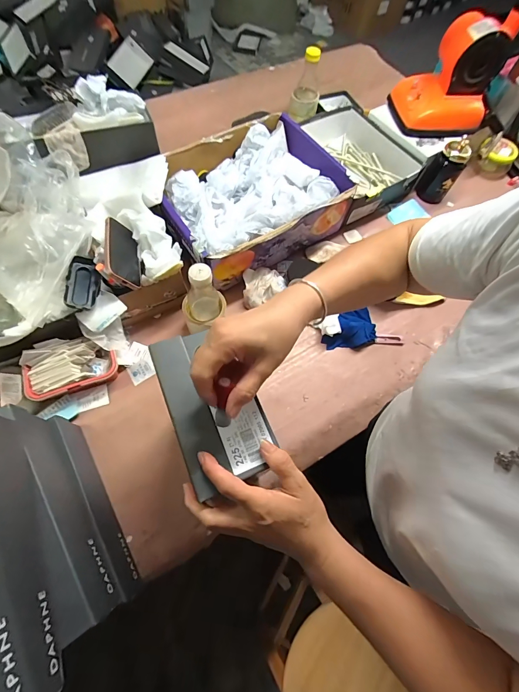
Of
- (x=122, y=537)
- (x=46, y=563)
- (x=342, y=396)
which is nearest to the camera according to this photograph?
(x=46, y=563)

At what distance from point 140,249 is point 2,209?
0.930 ft

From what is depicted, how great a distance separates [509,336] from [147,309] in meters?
0.622

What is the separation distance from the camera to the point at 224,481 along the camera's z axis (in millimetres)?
318

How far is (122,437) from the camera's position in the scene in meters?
0.608

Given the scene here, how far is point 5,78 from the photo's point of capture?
1.787 metres

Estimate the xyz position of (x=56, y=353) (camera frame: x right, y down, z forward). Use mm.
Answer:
(-381, 14, 615)

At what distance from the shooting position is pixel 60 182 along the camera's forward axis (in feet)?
2.083

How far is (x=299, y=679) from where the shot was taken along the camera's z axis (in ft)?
1.937

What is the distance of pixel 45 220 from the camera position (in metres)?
0.580

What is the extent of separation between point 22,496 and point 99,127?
0.697 m

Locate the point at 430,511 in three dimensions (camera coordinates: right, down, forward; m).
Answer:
(0.152, 0.147, 0.296)

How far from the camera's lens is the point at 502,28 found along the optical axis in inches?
28.19

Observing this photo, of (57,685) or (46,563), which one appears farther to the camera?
(46,563)

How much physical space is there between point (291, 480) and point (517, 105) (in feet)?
4.359

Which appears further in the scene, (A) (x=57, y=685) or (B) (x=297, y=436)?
(B) (x=297, y=436)

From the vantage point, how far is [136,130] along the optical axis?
0.671 m

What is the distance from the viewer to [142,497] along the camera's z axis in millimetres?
593

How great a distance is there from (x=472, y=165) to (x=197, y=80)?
1.804 meters

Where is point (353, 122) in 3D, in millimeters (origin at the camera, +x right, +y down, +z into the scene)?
(276, -658, 942)

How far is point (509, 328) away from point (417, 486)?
0.172 metres

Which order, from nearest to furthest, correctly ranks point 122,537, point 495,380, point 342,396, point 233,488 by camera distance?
point 495,380, point 233,488, point 122,537, point 342,396

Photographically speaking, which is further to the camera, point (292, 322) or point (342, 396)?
point (342, 396)
